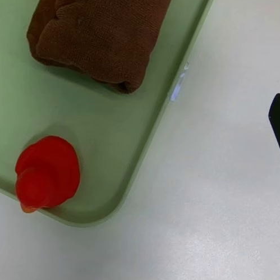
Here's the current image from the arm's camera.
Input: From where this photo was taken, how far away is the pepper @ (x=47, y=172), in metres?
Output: 0.241
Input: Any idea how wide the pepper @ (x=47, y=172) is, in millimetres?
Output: 43
